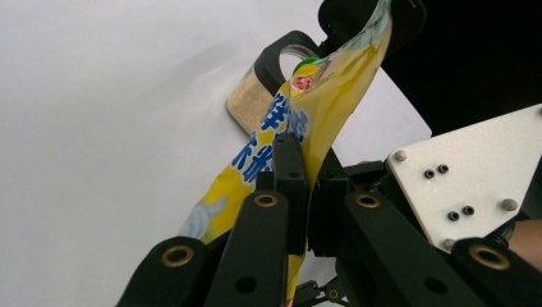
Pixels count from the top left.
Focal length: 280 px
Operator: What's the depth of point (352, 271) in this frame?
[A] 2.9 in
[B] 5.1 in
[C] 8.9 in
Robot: [A]
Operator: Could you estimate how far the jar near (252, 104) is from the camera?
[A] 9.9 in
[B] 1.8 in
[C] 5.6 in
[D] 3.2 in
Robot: [A]
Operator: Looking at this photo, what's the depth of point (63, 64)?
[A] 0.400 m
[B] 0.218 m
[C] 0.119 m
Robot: [B]
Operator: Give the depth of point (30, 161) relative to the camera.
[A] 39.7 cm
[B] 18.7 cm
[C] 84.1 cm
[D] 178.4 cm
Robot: [B]
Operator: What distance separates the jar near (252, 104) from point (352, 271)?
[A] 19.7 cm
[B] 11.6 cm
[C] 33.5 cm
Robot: [A]
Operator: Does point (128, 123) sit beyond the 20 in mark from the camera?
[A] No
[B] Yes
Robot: [A]
